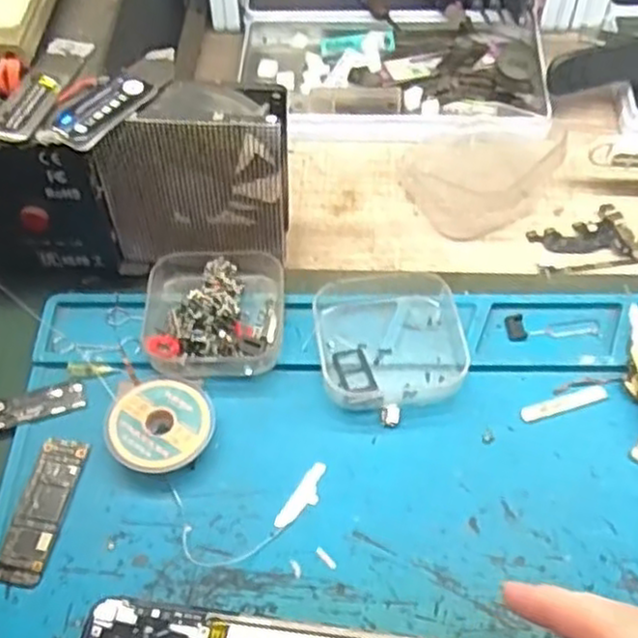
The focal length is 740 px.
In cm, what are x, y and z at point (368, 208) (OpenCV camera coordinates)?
(2.6, -5.6, 40.4)

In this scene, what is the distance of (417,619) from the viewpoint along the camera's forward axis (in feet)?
0.869

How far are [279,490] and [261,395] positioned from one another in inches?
1.86

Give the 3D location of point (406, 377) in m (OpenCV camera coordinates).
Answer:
(0.038, 0.027, 0.324)

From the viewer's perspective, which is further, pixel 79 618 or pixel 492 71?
pixel 492 71

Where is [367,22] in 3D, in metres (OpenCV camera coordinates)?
(0.028, -0.175, 0.478)

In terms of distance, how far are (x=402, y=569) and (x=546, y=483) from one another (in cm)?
7.1

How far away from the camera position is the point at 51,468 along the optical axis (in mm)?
299

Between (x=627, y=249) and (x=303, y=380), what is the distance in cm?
17.6

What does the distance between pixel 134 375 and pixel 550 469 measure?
180 mm

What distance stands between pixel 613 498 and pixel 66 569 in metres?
0.220

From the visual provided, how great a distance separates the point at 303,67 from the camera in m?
0.463

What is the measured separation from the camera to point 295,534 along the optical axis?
286 mm

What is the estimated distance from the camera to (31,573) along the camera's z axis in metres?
0.274

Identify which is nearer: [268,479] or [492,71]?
[268,479]

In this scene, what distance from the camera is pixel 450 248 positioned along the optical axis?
38.3cm

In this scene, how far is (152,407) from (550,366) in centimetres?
17.6

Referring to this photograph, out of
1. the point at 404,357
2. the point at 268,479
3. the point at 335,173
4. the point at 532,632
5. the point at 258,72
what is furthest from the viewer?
the point at 258,72

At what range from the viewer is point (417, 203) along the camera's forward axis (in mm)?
403

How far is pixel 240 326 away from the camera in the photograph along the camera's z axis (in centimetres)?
33.9

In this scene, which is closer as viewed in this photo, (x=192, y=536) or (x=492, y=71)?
(x=192, y=536)

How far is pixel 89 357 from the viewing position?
1.096 ft

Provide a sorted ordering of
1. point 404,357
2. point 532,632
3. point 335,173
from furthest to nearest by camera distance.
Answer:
point 335,173, point 404,357, point 532,632
